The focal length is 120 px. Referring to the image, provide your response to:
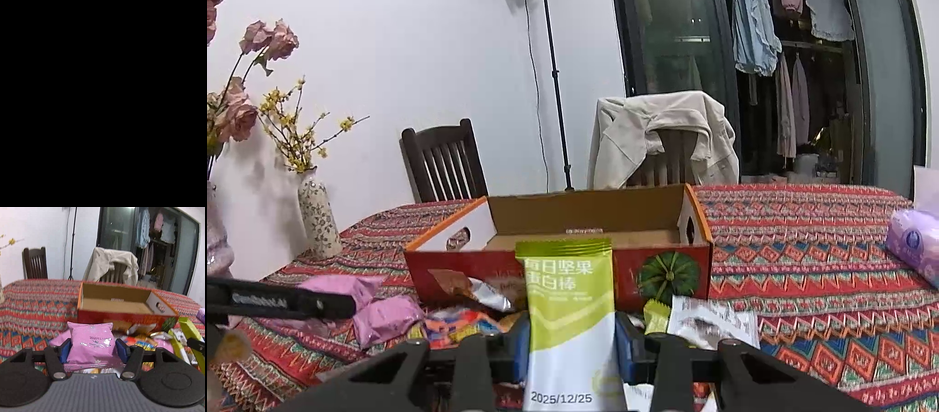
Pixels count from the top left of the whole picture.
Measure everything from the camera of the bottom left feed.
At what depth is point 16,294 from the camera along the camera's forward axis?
0.46 metres

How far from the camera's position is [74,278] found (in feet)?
6.05

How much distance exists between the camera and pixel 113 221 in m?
1.64

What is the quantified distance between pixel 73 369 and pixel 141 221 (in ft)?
9.51

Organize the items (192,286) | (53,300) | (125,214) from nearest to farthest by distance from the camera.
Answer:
(53,300), (125,214), (192,286)

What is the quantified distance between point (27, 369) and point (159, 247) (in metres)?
4.07

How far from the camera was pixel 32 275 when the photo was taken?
0.78 meters

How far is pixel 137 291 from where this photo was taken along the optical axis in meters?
0.51

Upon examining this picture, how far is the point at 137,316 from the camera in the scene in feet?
0.98

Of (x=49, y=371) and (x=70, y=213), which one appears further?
(x=70, y=213)

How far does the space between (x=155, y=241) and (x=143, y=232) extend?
866 mm

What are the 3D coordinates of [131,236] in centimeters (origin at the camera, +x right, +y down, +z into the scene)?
(54.4, -130.2, 175.9)

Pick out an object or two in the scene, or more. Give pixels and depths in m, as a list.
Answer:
- pink snack packet (91, 333): 0.144 m
- open red cardboard box (127, 317): 0.297 m
- patterned tablecloth (32, 309): 0.367 m

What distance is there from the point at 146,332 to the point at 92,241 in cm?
182.1

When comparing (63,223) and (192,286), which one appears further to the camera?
(192,286)

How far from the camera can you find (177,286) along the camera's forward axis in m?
2.34

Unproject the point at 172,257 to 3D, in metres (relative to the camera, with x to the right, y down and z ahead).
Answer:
(2.244, -1.644, 3.028)

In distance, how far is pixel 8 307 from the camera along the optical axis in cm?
34.0
